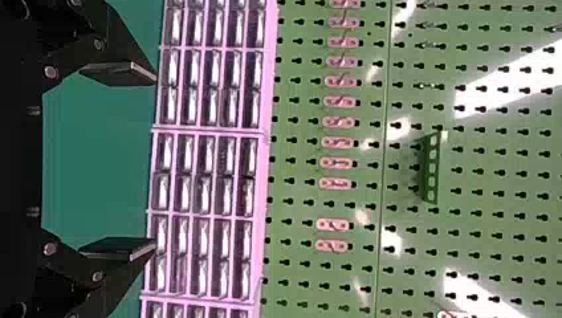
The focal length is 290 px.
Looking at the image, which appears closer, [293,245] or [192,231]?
[192,231]

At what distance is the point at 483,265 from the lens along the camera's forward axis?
0.668 meters

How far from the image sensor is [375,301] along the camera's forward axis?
680 millimetres

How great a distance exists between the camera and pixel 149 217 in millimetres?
566

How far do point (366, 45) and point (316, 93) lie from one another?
170mm

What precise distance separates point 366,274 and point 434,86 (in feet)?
1.587

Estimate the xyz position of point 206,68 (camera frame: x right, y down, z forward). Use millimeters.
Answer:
(-153, -188, 573)

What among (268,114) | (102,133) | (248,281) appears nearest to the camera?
(102,133)

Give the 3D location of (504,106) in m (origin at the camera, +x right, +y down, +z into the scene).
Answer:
(0.530, -0.132, 0.676)

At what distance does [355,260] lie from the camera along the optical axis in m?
0.686

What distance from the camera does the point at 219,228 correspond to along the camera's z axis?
561 millimetres

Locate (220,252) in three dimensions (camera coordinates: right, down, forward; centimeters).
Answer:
(-12.0, 17.7, 55.8)

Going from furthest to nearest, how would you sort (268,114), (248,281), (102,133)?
(268,114) → (248,281) → (102,133)

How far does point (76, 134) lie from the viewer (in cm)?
39.8

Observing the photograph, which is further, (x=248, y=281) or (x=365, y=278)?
(x=365, y=278)

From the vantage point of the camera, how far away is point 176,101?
22.42 inches

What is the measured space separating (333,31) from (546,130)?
0.558 meters

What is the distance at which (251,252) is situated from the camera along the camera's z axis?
21.45 inches

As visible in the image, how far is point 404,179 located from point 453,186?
11.6 centimetres

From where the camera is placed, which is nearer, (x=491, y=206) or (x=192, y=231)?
(x=192, y=231)

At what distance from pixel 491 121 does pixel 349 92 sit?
34.3 centimetres

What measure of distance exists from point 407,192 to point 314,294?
332 mm

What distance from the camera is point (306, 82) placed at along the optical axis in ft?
2.320
